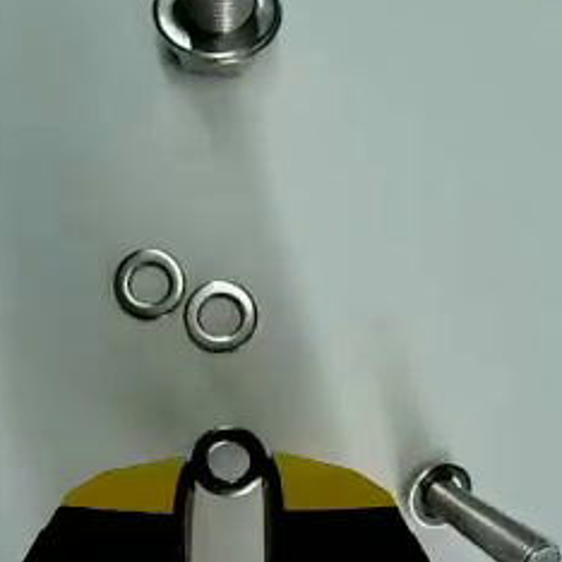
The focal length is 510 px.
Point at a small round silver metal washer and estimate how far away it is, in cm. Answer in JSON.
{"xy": [214, 344], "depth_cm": 13.2}
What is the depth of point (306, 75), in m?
0.148
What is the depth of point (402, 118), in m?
0.145
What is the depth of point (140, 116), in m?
0.146
